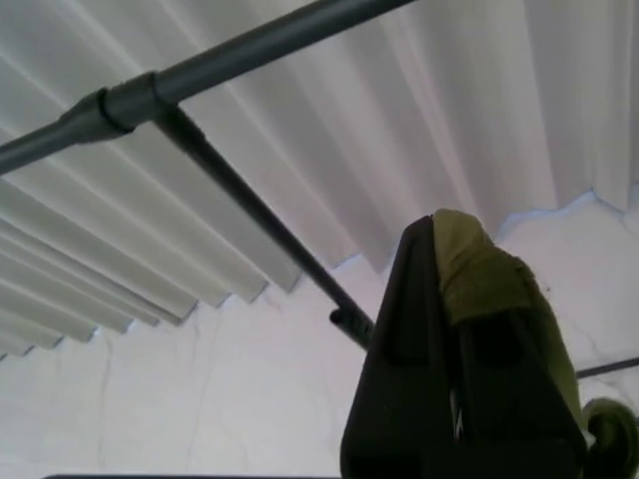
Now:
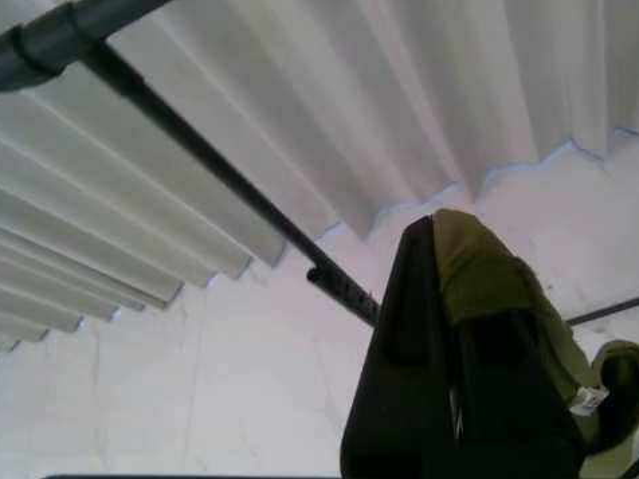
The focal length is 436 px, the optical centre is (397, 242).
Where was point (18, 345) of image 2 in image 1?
[31, 350]
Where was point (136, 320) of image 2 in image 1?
[149, 334]
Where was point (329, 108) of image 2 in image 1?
[357, 145]
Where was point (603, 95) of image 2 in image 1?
[625, 151]
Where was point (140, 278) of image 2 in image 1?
[158, 293]
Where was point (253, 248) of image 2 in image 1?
[269, 274]
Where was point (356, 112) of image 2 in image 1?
[383, 150]
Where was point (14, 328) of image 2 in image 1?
[29, 332]
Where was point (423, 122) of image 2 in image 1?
[447, 165]
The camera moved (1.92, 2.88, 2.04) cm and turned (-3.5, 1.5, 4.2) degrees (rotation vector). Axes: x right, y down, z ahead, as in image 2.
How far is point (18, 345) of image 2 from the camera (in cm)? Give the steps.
Match in image 1: (31, 350)
Lens distortion: too large to triangulate
Depth by eye ~ 203.3 cm
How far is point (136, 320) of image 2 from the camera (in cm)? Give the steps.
Match in image 1: (149, 334)
Lens distortion: small
With the camera's turn undone = (149, 334) rotated by (3.5, -1.5, -4.2) degrees = (143, 326)
Shift in x = 143 - 136 = 7 px, too small to triangulate
Depth by eye ~ 181.2 cm
